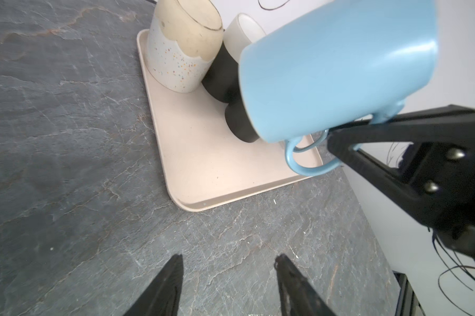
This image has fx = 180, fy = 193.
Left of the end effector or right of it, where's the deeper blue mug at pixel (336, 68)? Right.
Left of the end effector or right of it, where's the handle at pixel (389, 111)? Right.
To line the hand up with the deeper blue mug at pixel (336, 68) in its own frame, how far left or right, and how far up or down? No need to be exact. 3 inches to the right, 3 inches up.
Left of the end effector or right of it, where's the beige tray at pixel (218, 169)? Left.
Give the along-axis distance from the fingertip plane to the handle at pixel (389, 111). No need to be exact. About 2 inches.
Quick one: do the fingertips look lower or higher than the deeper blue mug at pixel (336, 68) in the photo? Lower.
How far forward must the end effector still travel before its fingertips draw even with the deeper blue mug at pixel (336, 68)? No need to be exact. About 2 inches.
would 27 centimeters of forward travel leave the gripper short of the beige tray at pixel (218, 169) Nope.
